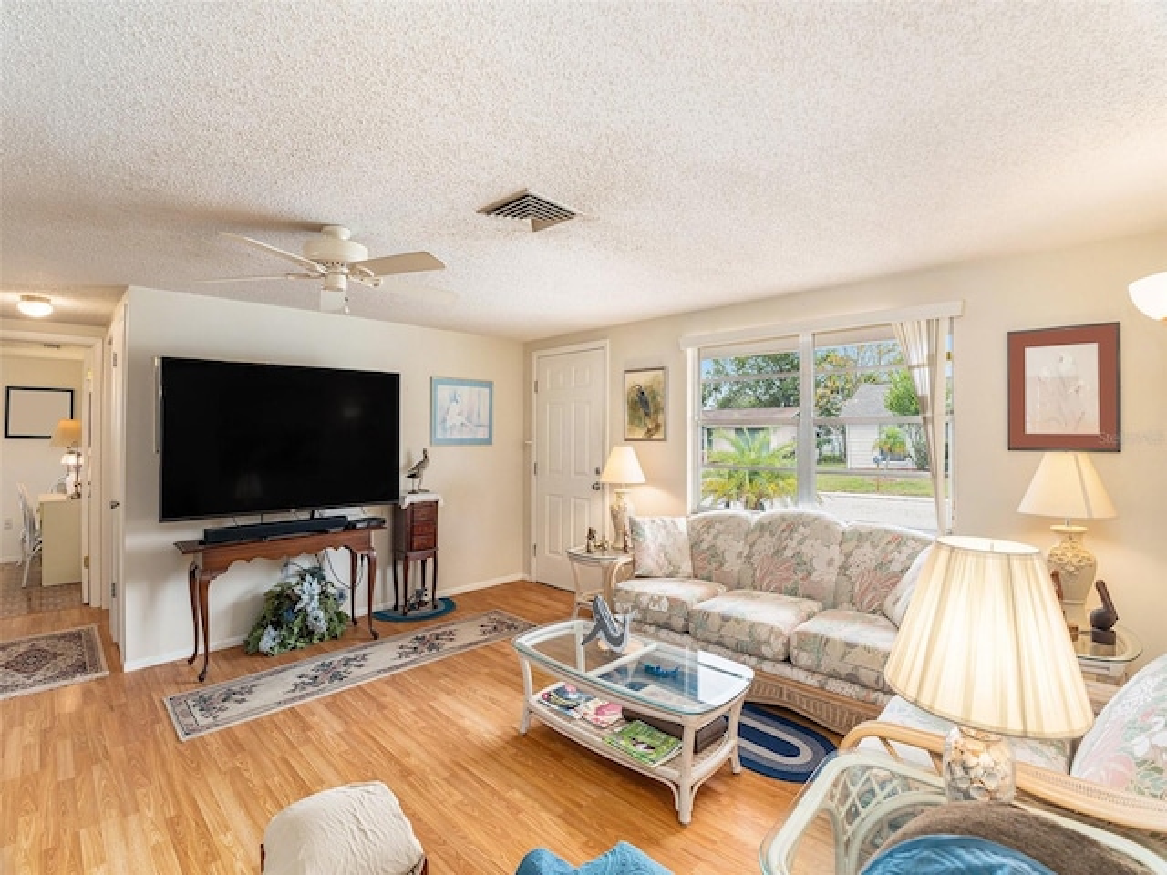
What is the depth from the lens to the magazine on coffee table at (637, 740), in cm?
229.7
